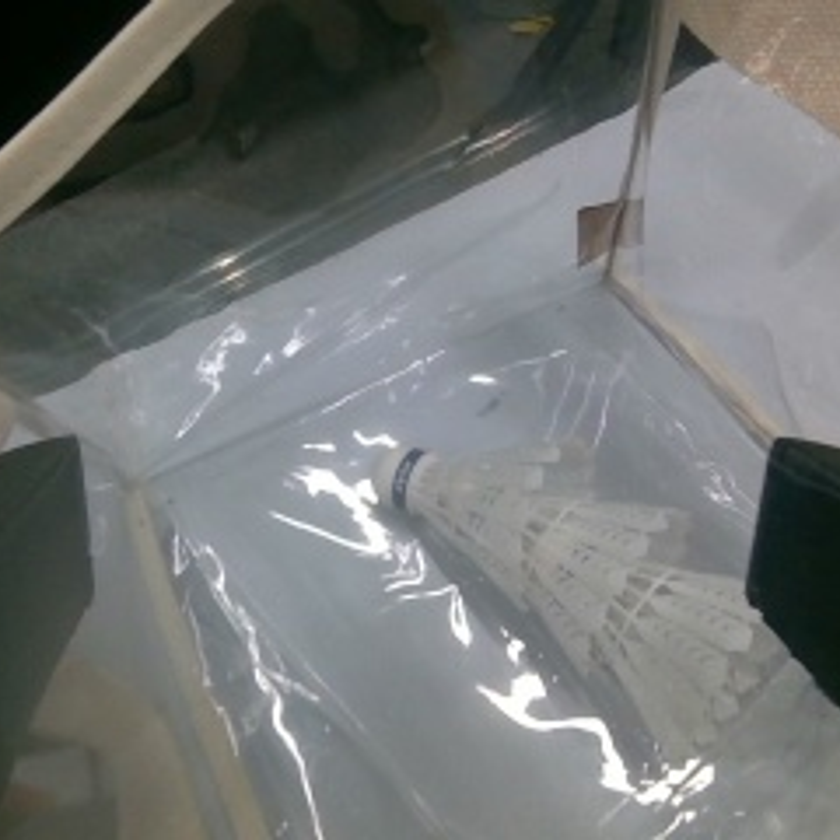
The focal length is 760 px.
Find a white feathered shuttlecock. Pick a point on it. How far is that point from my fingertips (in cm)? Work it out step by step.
Where the fingertips would meet: at (408, 463), depth ≈ 11.2 cm
White feathered shuttlecock: at (579, 554), depth ≈ 28.6 cm
Forward = object depth - fingertip depth = 28.6 - 11.2 = 17.4 cm
Right of the fingertips ≈ 7.8 cm
Down from the fingertips ≈ 4.5 cm
Total distance = sqrt(forward^2 + right^2 + down^2) = sqrt(17.4^2 + 7.8^2 + 4.5^2) = 19.6 cm
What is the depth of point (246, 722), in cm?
26.6
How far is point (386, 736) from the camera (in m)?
0.259
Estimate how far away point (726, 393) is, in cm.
31.3
